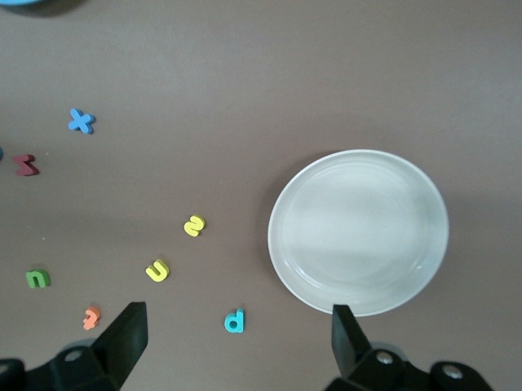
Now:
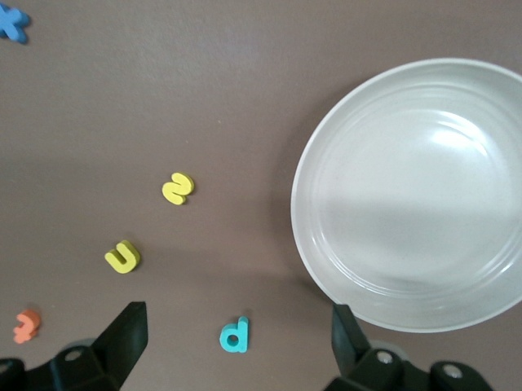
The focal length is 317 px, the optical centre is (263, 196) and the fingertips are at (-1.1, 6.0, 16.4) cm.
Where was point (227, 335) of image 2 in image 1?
[229, 321]
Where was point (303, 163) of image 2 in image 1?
[274, 212]
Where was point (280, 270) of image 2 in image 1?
[264, 277]
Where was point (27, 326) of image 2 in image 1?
[92, 317]
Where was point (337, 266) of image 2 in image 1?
[301, 275]
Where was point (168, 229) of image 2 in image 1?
[188, 252]
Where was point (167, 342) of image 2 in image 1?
[188, 327]
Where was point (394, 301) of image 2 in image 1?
[339, 297]
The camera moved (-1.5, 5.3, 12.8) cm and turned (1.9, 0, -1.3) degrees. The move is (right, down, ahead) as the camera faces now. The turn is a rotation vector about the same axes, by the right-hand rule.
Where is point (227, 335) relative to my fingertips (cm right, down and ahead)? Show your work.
Same point in image 1: (229, 321)
Lens distortion: small
Corrected for the turn = (229, 321) rotated by (-1.9, 0, 1.3) degrees = (226, 332)
Parallax in y = 332 - 335 = -3 px, too small to triangulate
Estimated depth: about 27.7 cm
Right of the camera: about -3.1 cm
Down from the camera: about 12.3 cm
Offset = (right, down, depth) - fingertips = (-3.1, 12.3, 27.7) - (-1.1, 6.0, 16.4) = (-2.0, 6.3, 11.3) cm
Between the fingers? no
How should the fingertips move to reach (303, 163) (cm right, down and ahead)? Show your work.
Same point in image 1: (274, 212)
Lens distortion: small
Corrected for the turn = (274, 212) rotated by (-1.9, 0, 1.3) degrees = (274, 223)
Parallax in y = 223 - 163 = 60 px
Pixels from centre = 223 - 196 = 27 px
Depth = (focal length * move down - pixels from centre * move ahead) / parallax = (317 * 5.3 - 27 * 12.8) / 60 = (1680.1 - 345.6) / 60 = 1334.5 / 60 = 22.2 cm
Right of the camera = (x - centre x) * depth / focal length = (303 - 263) * 22.2 / 317 = 2.8 cm
Down from the camera = (y - centre y) * depth / focal length = (163 - 196) * 22.2 / 317 = -2.3 cm
Offset = (right, down, depth) - fingertips = (2.8, -2.3, 22.2) - (-1.1, 6.0, 16.4) = (3.9, -8.3, 5.8) cm
Between the fingers? no
